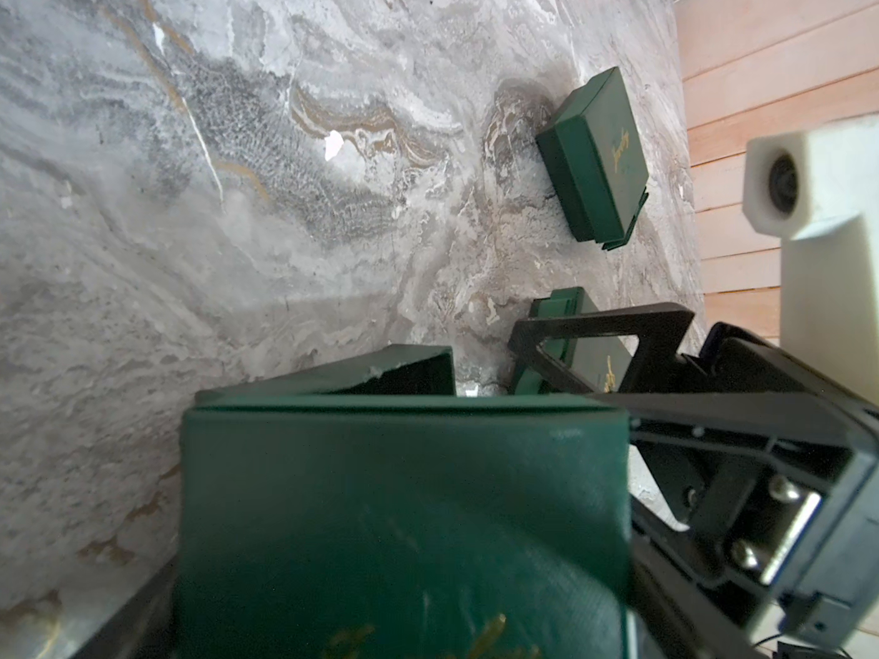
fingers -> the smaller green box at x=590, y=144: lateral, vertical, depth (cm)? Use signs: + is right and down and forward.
[10.8, -5.0, 20.7]
